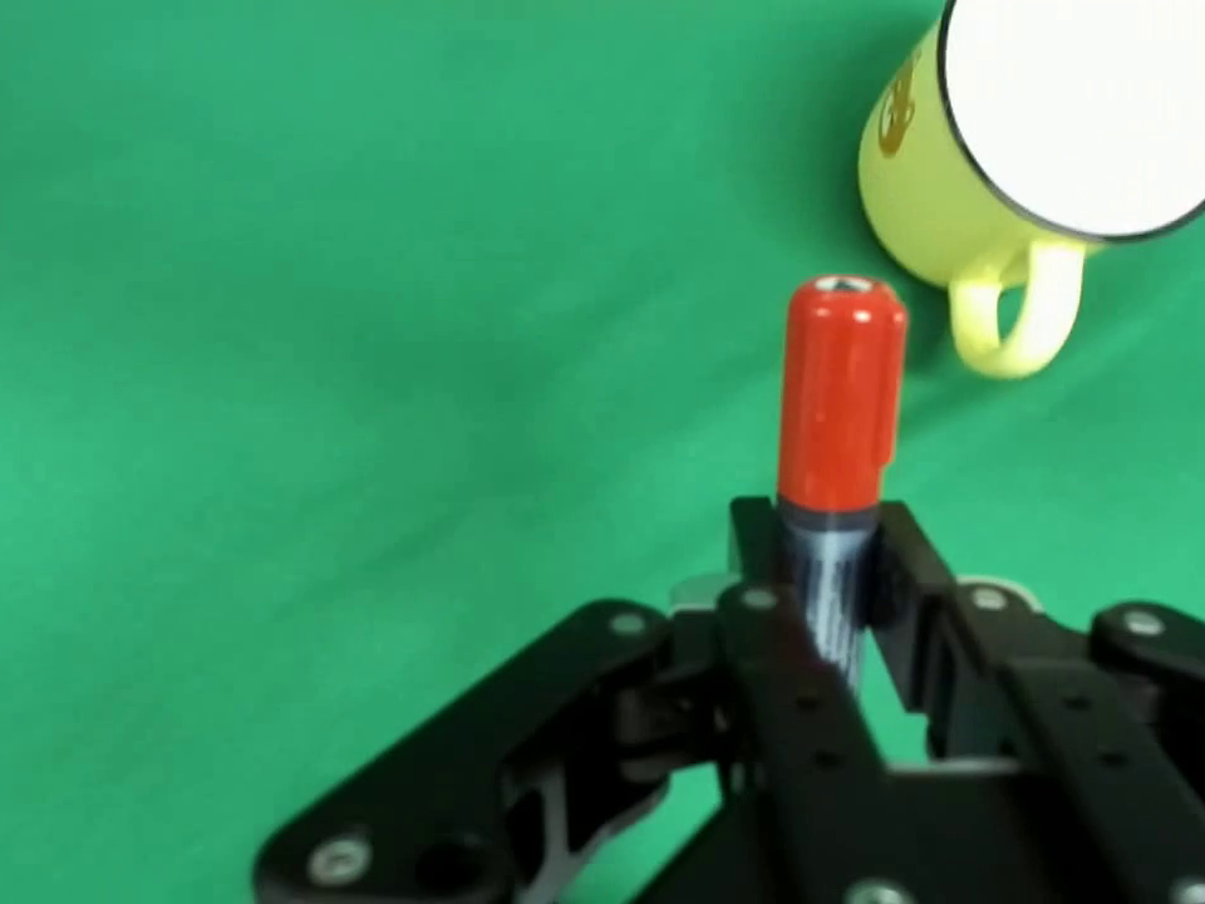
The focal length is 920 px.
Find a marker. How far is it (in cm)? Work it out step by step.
Location: (847, 312)
Endpoints: (778, 475), (880, 484)
Span in the image = √((880 - 778)² + (484 - 475)²) = 102 px
Real span ≈ 1.7 cm
Distance = focal length · real span / span in the image = 920 · 1.7 / 102 = 15.3 cm
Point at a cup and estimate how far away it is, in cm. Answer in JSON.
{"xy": [1060, 129], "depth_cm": 24.5}
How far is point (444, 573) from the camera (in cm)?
31.0
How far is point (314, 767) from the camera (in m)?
0.303
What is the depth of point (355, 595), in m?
0.306
